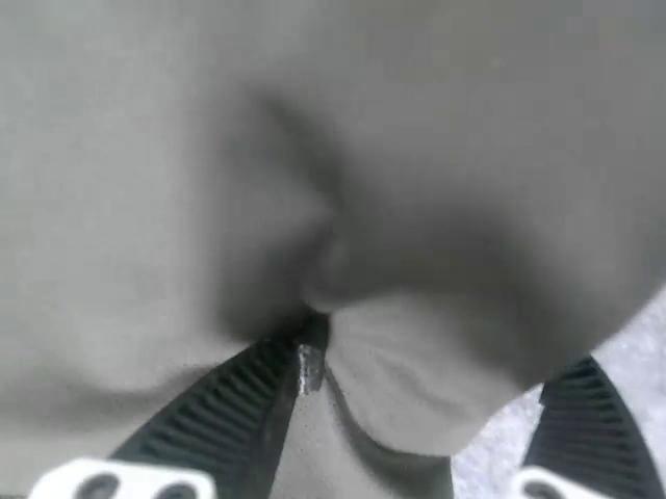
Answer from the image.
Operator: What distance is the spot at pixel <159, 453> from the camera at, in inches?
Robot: Approx. 3.2 in.
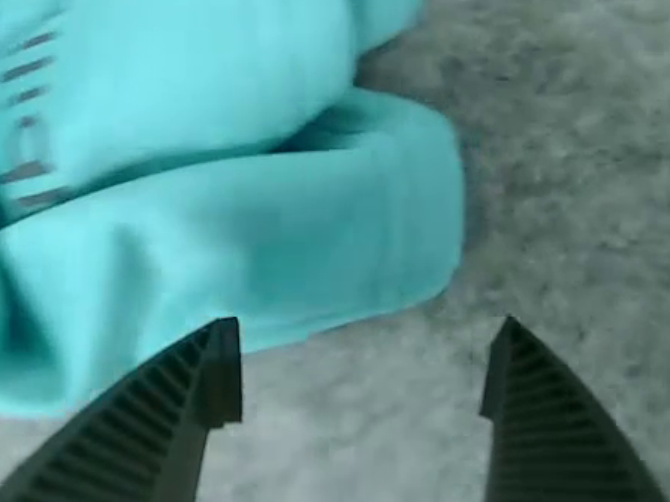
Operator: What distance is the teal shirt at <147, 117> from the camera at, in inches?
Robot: Approx. 5.0 in.
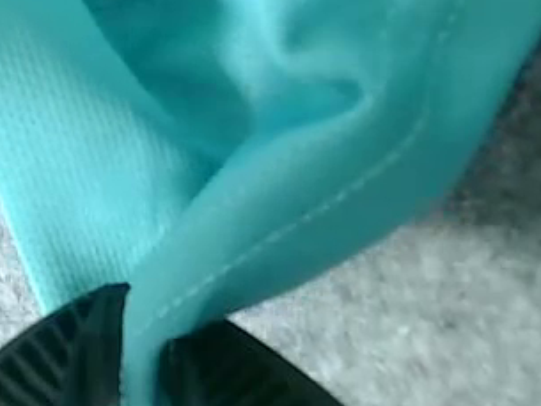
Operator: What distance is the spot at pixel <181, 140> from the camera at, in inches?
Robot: Approx. 4.9 in.
